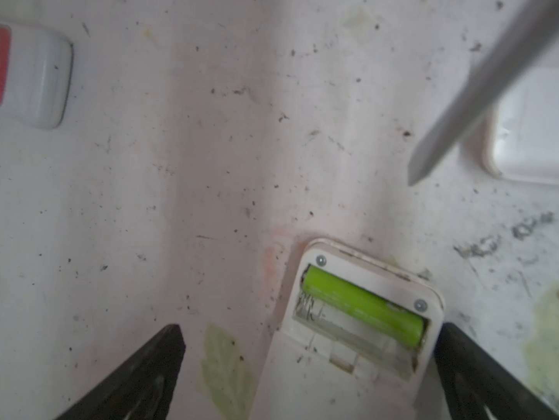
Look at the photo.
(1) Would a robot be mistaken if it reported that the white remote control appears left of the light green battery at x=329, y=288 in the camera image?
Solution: no
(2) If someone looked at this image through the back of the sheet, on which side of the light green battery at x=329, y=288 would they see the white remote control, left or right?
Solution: right
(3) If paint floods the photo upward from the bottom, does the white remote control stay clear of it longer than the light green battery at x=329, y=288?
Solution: yes
